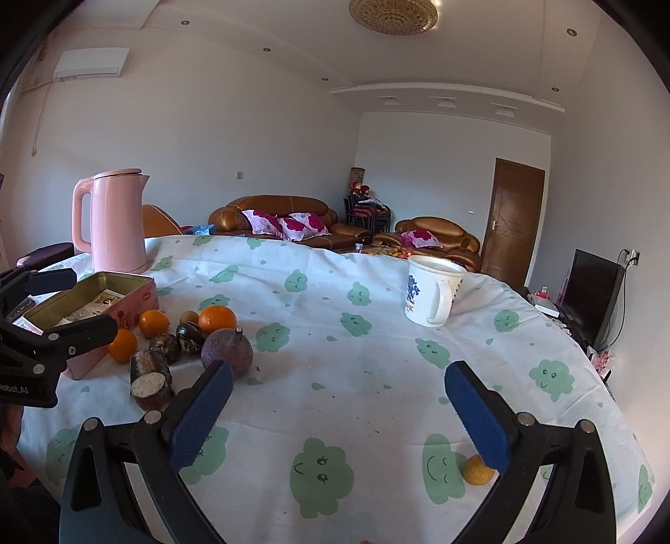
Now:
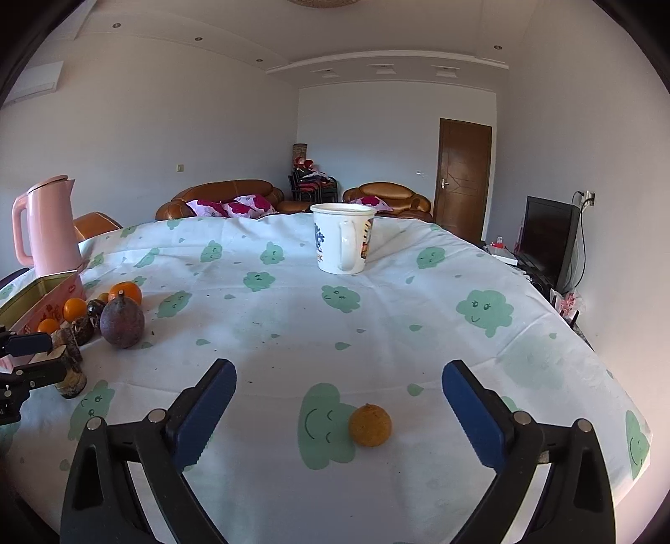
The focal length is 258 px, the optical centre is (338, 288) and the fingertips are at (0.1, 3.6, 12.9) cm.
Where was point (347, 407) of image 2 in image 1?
[457, 455]
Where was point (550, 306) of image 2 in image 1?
[598, 376]
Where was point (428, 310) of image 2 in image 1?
[506, 372]
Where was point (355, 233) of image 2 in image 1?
[450, 293]
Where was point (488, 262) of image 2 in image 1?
[556, 333]
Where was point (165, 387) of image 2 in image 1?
[290, 433]
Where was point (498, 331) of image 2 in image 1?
[561, 397]
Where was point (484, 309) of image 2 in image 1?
[552, 377]
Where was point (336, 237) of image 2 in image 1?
[431, 293]
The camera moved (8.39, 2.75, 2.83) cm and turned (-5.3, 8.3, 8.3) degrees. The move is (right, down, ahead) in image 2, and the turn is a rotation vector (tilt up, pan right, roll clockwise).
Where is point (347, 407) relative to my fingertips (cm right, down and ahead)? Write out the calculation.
Match in image 1: (457, 455)
Lens distortion: too large to triangulate
Depth by eye ≈ 16.0 cm
Right of the camera ≈ 0.6 cm
Down from the camera ≈ 8.0 cm
Offset = (right, down, depth) - fingertips = (0.6, 8.0, 16.0) - (0.1, 3.6, 12.9) = (0.5, 4.4, 3.1) cm
Would the fingertips close on that exact spot? no
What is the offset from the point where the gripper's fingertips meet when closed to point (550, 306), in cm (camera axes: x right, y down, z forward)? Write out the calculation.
Match in image 1: (598, 376)
Lens distortion: too large to triangulate
Depth by eye ≈ 19.5 cm
Right of the camera ≈ 21.6 cm
Down from the camera ≈ 1.9 cm
Offset = (right, down, depth) - fingertips = (21.6, 1.9, 19.5) - (0.1, 3.6, 12.9) = (21.5, -1.7, 6.6) cm
Would the fingertips close on that exact spot? no
